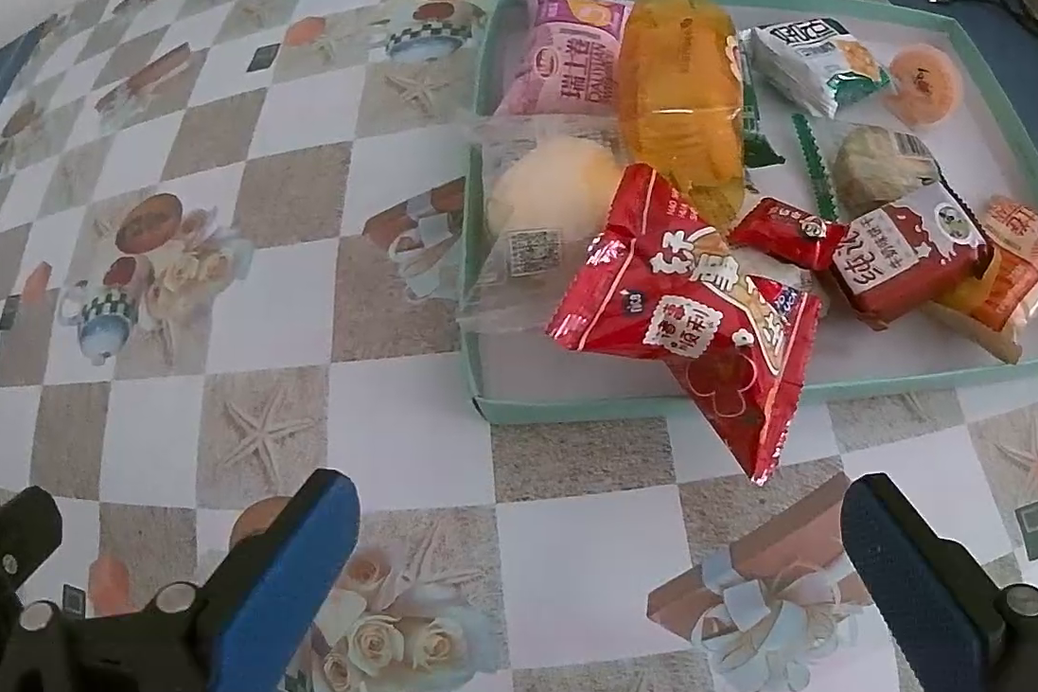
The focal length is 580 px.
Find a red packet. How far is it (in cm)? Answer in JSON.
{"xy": [660, 288], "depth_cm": 16.0}
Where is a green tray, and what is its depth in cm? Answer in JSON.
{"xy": [761, 1], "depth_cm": 29.7}
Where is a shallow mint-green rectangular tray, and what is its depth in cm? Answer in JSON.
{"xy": [524, 378], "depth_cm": 21.9}
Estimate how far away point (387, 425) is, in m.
0.212
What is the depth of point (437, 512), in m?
0.198
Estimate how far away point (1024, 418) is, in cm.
21.1
